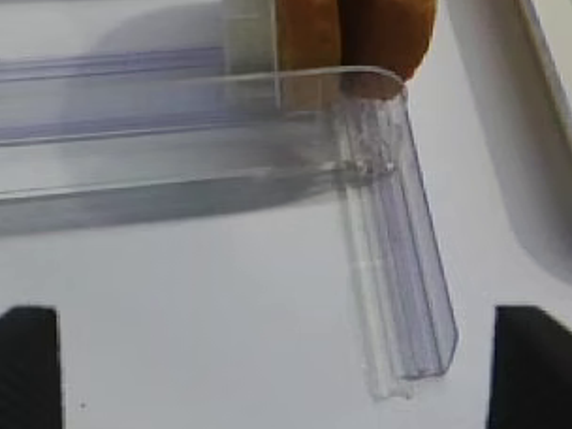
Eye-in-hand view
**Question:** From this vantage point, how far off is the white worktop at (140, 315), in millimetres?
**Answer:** Maybe 301 mm.

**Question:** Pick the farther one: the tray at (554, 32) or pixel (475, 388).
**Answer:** The tray at (554, 32), by depth.

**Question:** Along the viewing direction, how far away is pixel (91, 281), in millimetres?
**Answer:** Approximately 307 mm.

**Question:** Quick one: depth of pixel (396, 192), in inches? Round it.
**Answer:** Roughly 13 in from the viewpoint.

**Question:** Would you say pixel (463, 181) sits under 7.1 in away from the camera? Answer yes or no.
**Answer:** no

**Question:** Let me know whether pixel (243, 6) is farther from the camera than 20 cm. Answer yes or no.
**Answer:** yes

